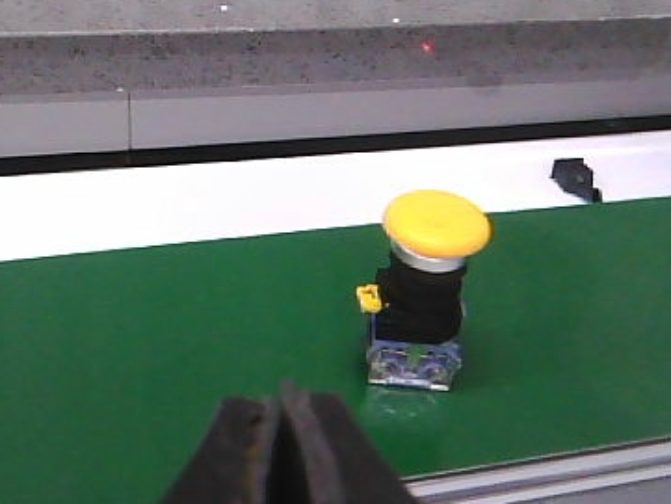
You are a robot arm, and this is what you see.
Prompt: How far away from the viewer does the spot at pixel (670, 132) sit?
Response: 72.2 cm

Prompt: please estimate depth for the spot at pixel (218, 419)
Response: 10.2 cm

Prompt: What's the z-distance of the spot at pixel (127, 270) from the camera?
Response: 40.7 cm

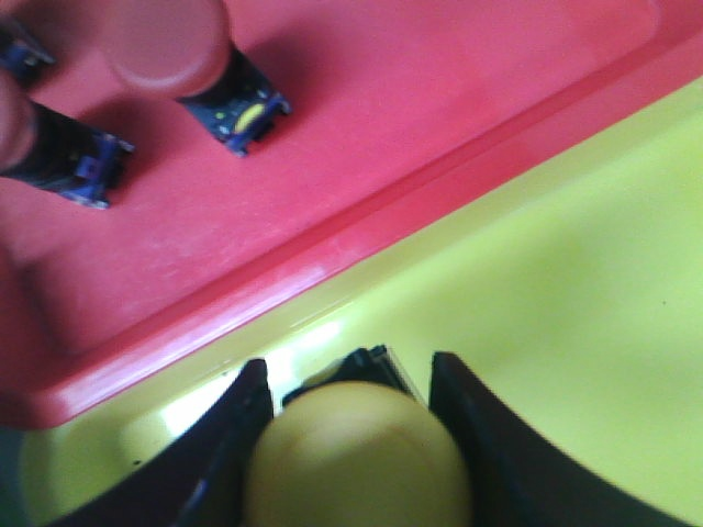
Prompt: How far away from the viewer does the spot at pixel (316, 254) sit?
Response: 19.3 cm

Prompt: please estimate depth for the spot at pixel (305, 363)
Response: 22.2 cm

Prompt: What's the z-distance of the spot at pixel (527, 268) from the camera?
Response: 21.8 cm

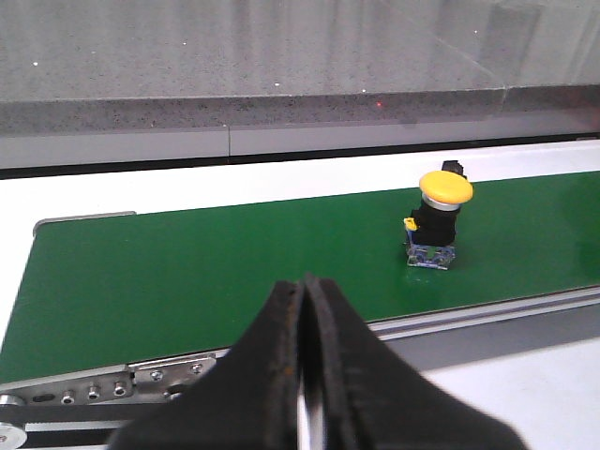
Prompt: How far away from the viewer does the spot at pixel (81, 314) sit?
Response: 31.5 cm

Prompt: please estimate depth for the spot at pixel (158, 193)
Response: 54.5 cm

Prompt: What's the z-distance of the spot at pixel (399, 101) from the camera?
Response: 60.6 cm

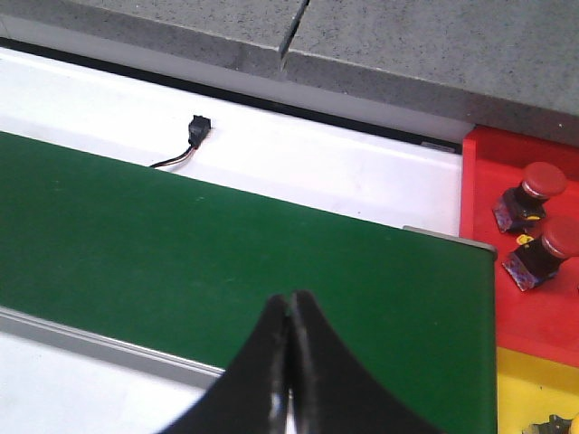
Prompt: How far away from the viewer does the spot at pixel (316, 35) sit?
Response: 47.4 cm

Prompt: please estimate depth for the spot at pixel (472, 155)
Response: 46.9 cm

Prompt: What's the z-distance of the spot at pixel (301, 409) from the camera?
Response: 8.2 cm

